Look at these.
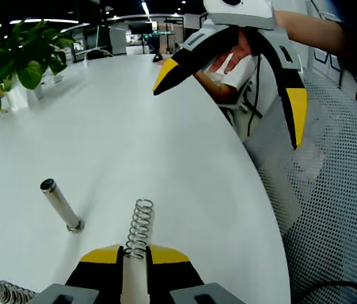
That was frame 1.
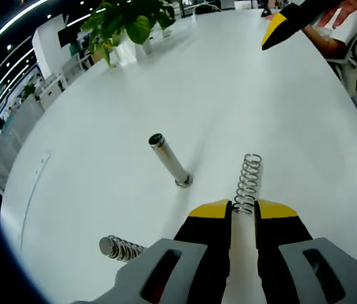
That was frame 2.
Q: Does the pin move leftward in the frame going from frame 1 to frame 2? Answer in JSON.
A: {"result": "no"}
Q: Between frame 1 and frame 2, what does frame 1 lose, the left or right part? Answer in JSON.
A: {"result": "left"}
